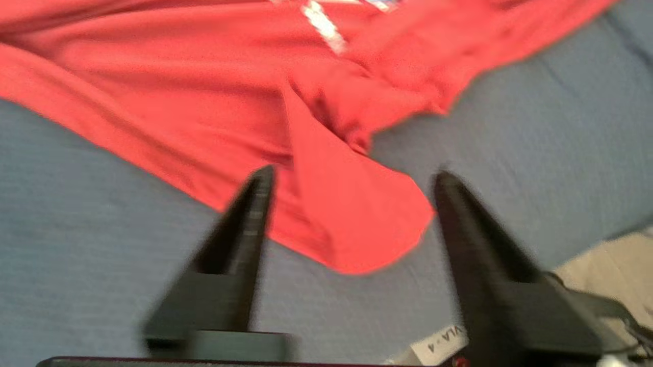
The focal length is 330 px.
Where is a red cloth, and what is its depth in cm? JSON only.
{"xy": [205, 85], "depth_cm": 23.3}
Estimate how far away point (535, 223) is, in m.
0.264
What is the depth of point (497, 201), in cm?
26.0
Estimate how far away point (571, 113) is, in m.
0.264
